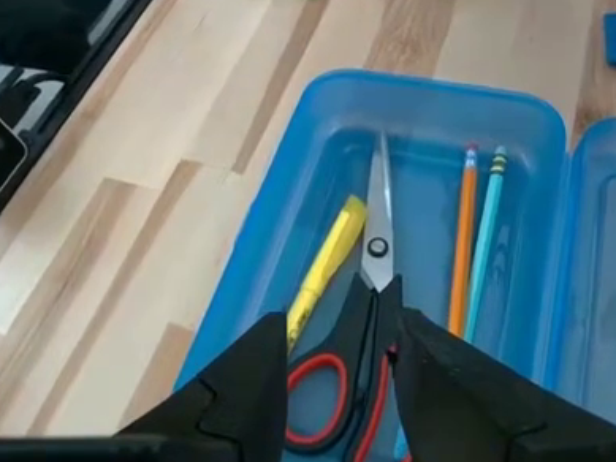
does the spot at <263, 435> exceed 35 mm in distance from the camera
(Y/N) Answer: Y
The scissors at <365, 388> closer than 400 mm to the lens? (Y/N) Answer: Y
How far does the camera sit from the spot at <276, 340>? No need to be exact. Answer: about 87 mm
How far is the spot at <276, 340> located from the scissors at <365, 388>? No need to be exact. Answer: about 158 mm
